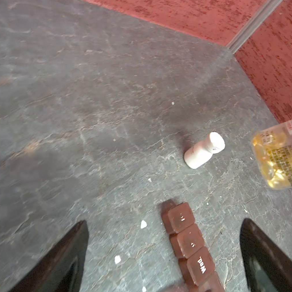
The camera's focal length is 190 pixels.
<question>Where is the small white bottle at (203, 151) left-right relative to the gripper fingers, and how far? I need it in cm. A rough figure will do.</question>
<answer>right: 7</answer>
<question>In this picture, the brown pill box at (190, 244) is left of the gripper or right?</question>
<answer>right</answer>
